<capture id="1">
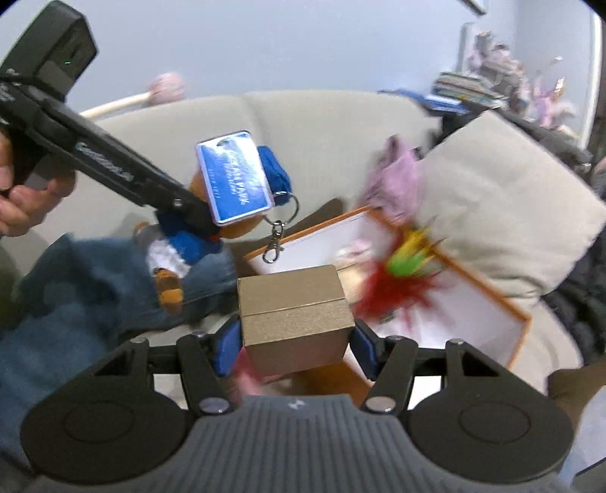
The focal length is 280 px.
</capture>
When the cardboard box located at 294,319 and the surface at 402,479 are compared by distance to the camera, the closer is the surface at 402,479.
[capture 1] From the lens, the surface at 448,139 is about 59.3 cm away.
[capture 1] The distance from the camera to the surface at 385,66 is 81.4 cm.
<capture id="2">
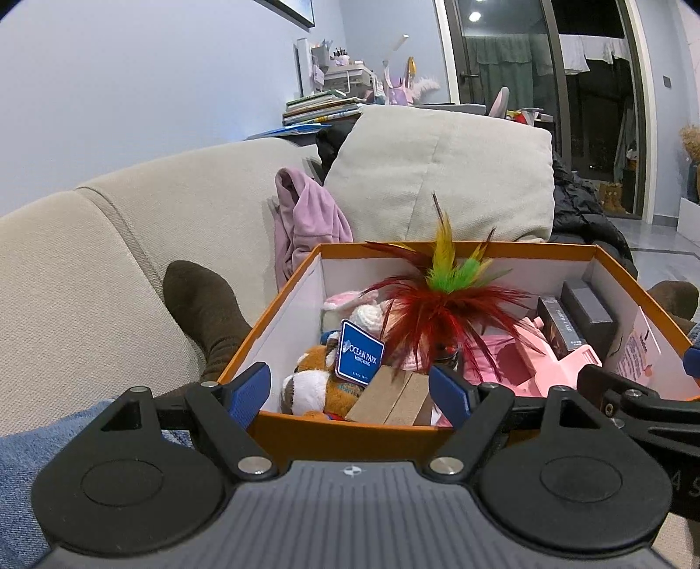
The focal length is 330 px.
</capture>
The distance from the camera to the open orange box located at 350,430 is 12.6 cm.
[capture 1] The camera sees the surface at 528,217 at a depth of 42.4 cm.
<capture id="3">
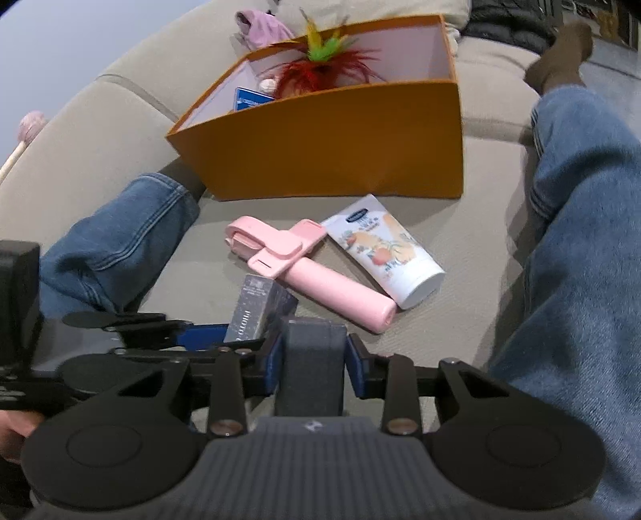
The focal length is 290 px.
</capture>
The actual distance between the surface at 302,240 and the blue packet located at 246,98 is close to 21.0 cm.
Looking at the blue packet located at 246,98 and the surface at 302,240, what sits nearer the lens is the surface at 302,240.
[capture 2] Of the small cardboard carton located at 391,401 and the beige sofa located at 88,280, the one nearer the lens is the small cardboard carton.
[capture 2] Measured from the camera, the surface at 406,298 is 27.9 cm away.
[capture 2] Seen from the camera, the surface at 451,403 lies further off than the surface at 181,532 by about 7.5 cm.
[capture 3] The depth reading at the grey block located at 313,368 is 12.0 cm.
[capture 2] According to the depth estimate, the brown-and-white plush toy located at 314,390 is 20.7 cm from the camera.
